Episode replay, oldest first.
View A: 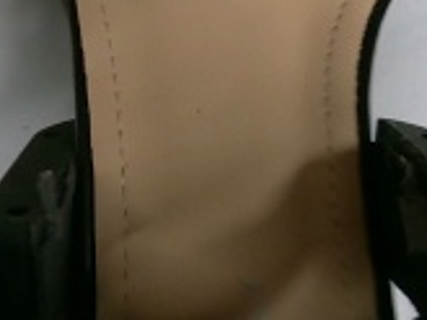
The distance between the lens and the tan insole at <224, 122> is 0.089 m.
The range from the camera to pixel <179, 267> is 0.087 m.
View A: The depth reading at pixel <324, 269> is 0.090 m.
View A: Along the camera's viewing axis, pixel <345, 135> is 0.092 m out.
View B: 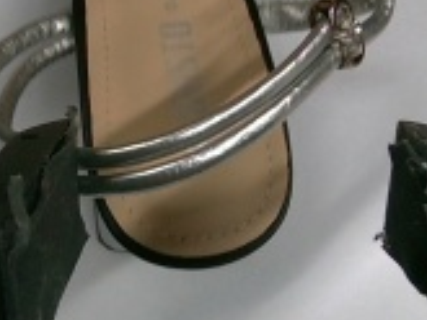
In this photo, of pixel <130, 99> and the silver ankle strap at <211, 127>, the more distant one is pixel <130, 99>.
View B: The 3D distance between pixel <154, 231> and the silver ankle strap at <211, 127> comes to 0.031 m.
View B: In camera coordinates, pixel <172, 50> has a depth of 0.160 m.
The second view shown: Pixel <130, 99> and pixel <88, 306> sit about 0.069 m from each other.
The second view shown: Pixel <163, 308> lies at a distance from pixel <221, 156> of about 0.078 m.
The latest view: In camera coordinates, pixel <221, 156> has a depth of 0.124 m.
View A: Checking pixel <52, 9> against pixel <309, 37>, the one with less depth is pixel <309, 37>.
